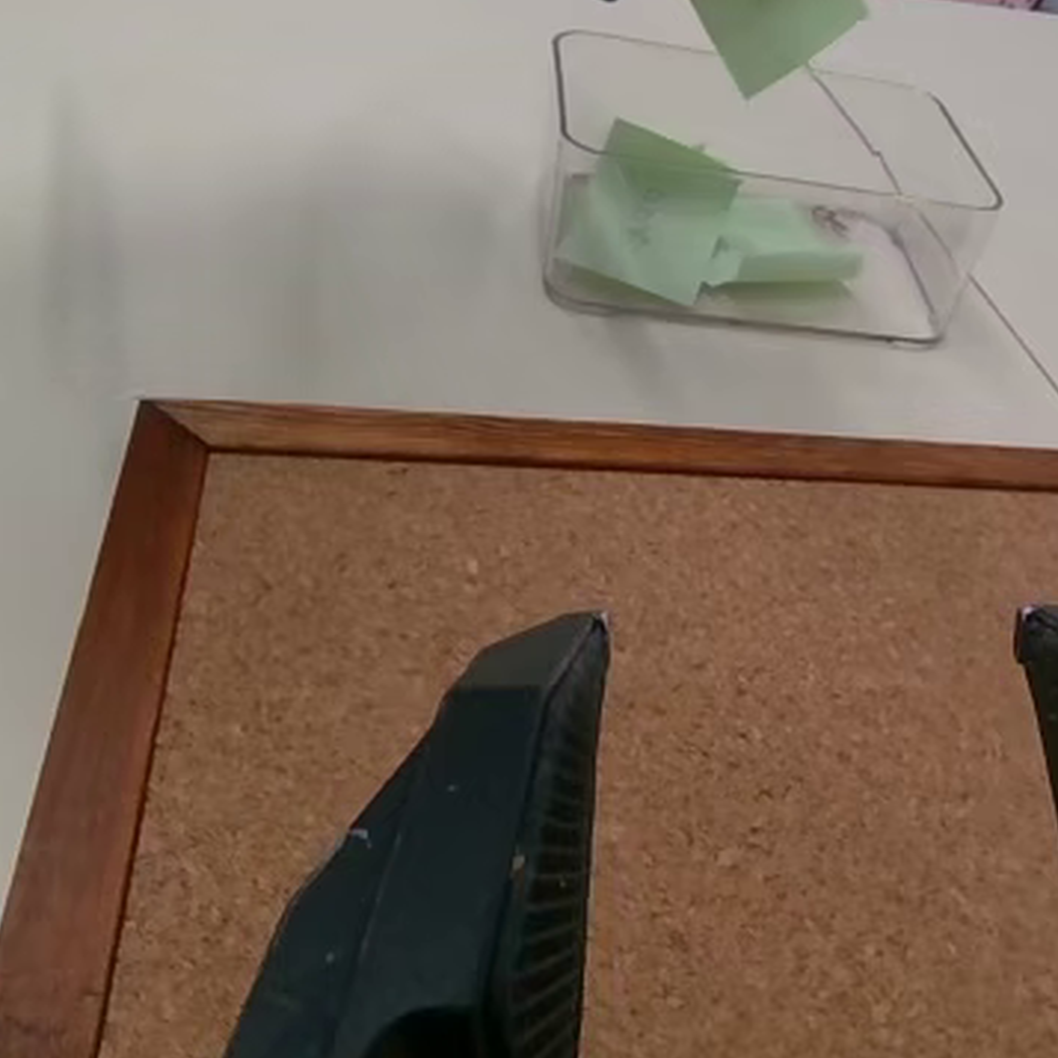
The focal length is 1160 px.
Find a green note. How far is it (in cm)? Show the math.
Position in the image: (644, 223)
Edges: (582, 187), (718, 237)
Apparent size = √((718 − 582)² + (237 − 187)²) = 145 px
Physical size ≈ 4.9 cm
Depth = focal length × physical size / apparent size = 1160 × 4.9 / 145 = 39.2 cm
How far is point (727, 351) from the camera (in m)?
0.381
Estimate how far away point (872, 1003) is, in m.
0.211
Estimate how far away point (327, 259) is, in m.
0.373
